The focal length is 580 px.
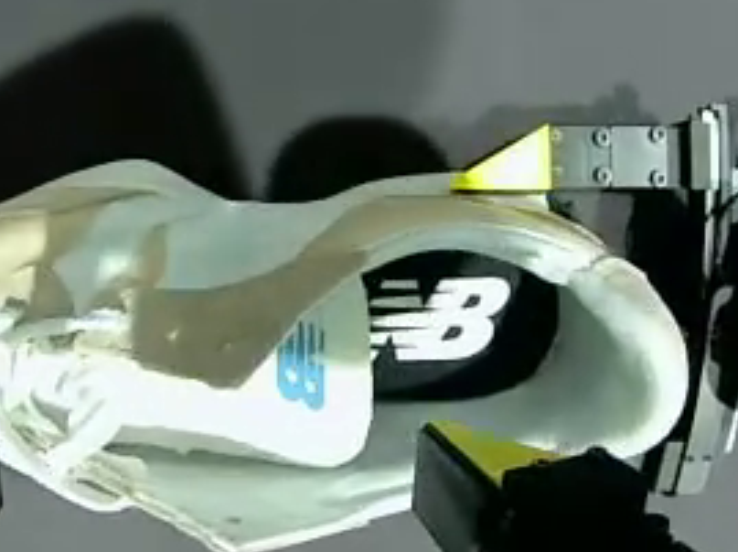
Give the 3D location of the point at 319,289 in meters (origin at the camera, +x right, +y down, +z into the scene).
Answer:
(-0.012, 0.003, 0.136)

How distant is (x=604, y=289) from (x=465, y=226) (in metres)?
0.04

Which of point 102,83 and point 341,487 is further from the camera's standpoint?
point 102,83

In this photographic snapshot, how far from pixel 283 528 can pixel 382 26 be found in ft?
0.59

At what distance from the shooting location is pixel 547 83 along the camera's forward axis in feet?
0.73

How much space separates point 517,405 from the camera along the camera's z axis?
0.19 m

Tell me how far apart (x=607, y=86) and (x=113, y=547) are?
319 millimetres

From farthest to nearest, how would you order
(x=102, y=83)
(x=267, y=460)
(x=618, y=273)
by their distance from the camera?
(x=102, y=83) > (x=267, y=460) > (x=618, y=273)

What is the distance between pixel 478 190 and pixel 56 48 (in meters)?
0.18

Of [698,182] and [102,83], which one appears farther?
[102,83]

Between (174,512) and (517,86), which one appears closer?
(174,512)

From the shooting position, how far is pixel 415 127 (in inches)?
8.76

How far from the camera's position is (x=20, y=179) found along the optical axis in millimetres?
214

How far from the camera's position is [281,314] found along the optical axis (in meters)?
0.13

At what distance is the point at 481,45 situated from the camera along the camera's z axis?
217 millimetres

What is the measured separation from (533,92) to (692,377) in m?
0.13

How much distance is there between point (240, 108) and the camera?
0.21 meters

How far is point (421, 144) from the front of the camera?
0.22 meters

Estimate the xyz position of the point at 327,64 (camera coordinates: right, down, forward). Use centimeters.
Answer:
(-1.4, -8.1, 21.4)

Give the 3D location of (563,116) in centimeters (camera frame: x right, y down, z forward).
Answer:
(8.3, -6.2, 22.6)

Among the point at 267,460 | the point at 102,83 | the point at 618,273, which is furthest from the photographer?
the point at 102,83

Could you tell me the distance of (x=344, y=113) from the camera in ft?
0.72

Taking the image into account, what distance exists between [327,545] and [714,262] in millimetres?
208
